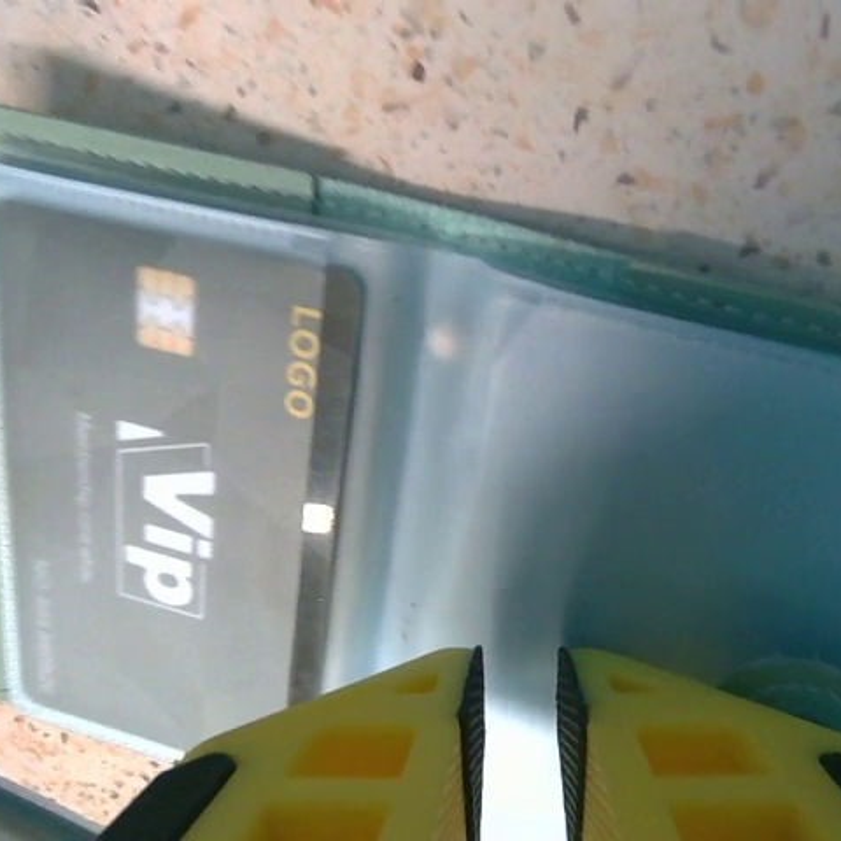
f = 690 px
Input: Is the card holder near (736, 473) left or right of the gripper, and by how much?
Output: 1.0 inches right.
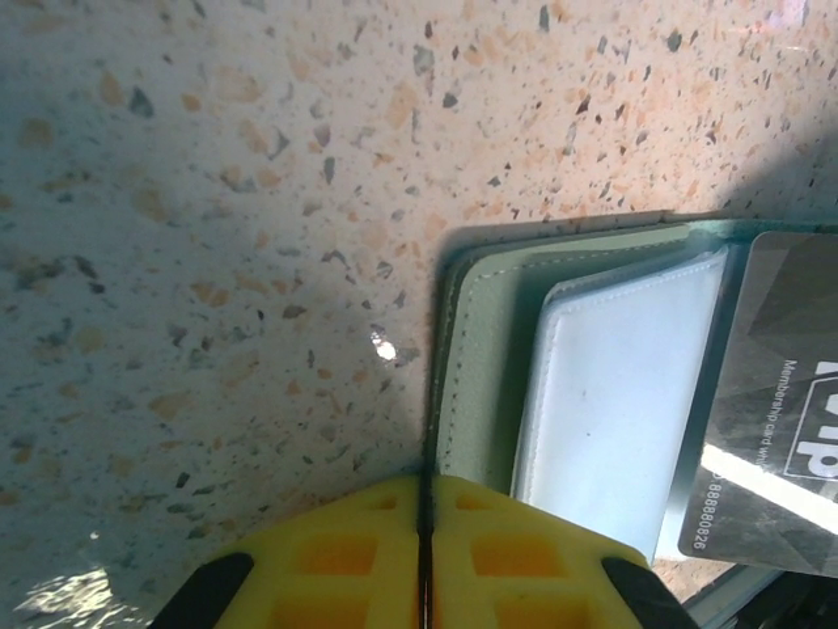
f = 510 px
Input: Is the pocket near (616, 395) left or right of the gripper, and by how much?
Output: 1.4 inches right.
